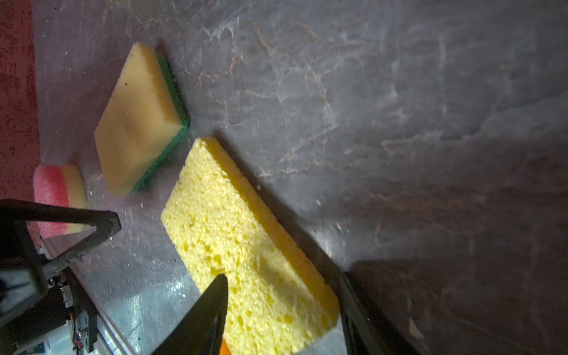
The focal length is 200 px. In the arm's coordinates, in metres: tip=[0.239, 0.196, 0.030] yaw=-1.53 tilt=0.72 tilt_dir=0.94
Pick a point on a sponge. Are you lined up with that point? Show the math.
Sponge: pixel (227, 235)
Spot straight below the gripper: (280, 284)
Gap right in the image: about -0.035 m
Gap up in the image: about 0.015 m
Image right, in the arm's axes = (cos(yaw), sin(yaw)) = (cos(-1.53), sin(-1.53)) = (0.041, -0.999)
Image up, in the arm's axes = (-sin(yaw), cos(yaw)) = (0.999, 0.041)
Move = gap right * image right + gap up * image up = -0.035 * (0.041, -0.999) + 0.015 * (0.999, 0.041) = (0.014, 0.036) m
Target = tip + move = (0.239, 0.196) + (0.014, 0.036) = (0.253, 0.232) m
Length of the move = sqrt(0.014^2 + 0.036^2) = 0.039 m
Lined up (within 0.02 m)? 0.039 >= 0.02, so no
